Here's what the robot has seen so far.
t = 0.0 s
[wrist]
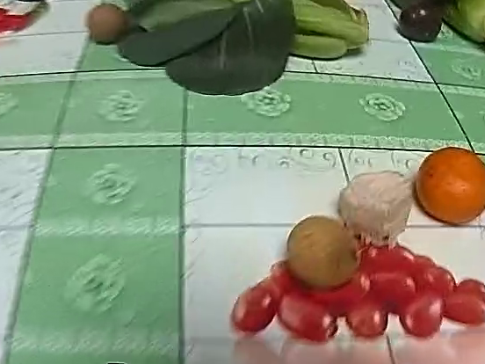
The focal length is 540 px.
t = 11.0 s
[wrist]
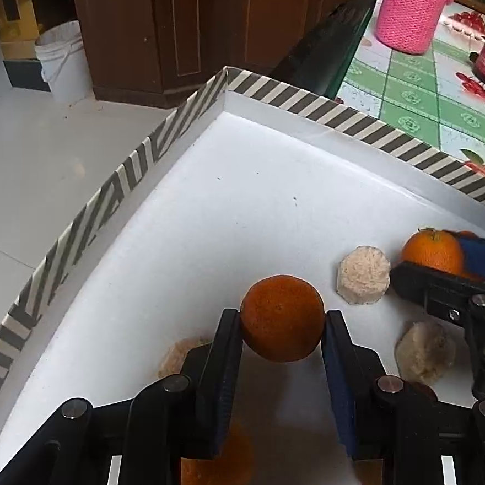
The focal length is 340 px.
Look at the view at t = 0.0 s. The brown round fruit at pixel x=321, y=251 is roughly 2.5cm across.
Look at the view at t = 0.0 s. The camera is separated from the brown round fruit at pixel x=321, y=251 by 17.7cm.
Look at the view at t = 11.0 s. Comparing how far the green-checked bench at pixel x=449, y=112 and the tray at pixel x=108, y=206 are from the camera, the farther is the green-checked bench.
